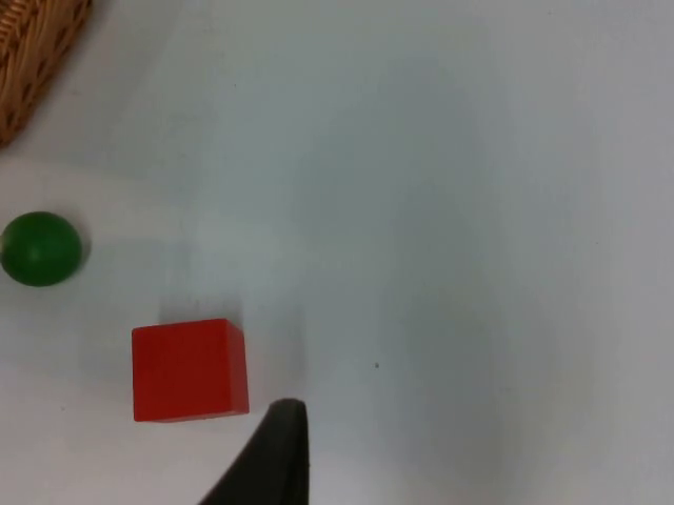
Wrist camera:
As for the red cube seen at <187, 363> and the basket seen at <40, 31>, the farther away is the basket.
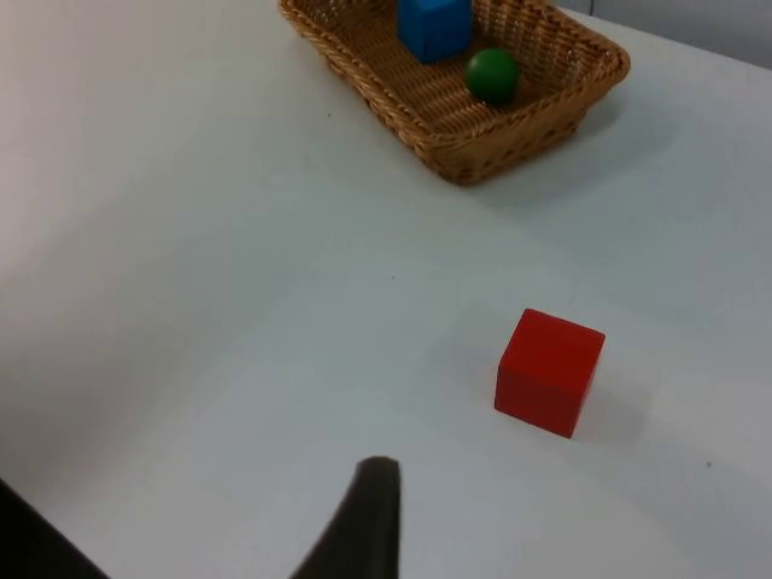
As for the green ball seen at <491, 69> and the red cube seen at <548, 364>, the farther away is the green ball.
